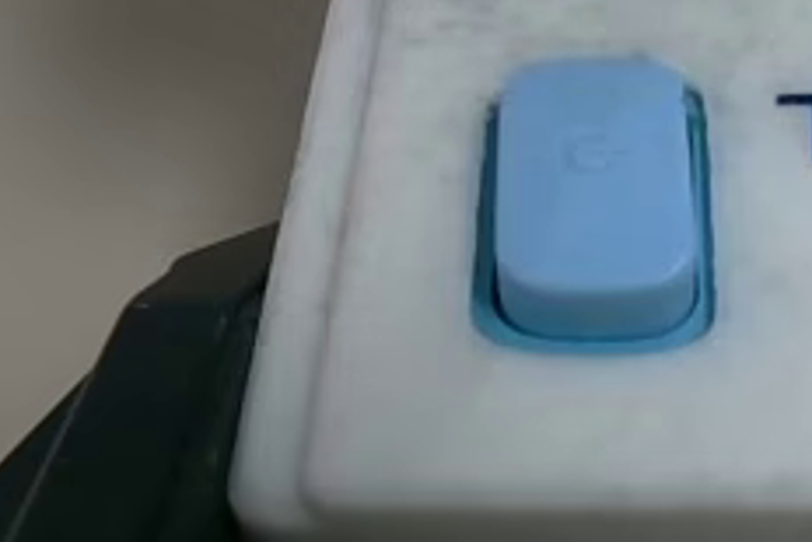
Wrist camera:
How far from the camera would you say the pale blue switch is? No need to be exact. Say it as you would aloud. Three inches
